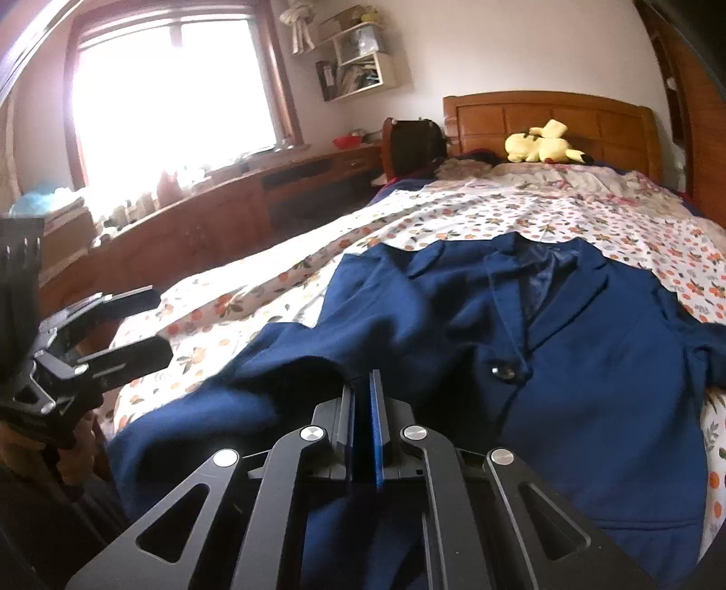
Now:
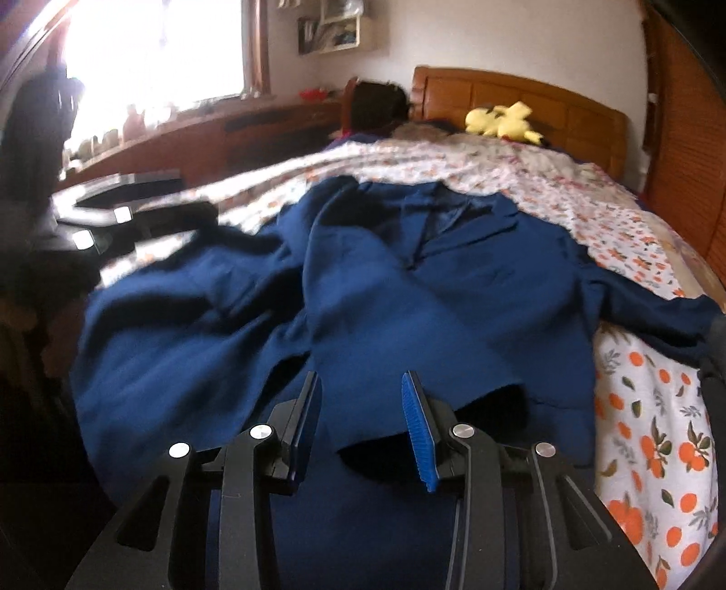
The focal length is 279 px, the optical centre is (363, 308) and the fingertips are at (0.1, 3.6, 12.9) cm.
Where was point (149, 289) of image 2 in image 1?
[200, 422]
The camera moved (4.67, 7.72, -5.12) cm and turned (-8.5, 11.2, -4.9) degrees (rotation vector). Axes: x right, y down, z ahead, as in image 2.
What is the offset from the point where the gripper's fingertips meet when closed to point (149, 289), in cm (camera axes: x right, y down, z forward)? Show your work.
In image 1: (200, 422)
Lens distortion: too large to triangulate
Depth by eye ≈ 23.0 cm
Right of the camera ≈ -22.6 cm
Down from the camera ≈ -2.1 cm
Offset = (right, down, depth) - fingertips = (-22.6, -2.1, 23.0) - (0.1, 3.6, 12.9) = (-22.7, -5.7, 10.1) cm
Between the fingers? no
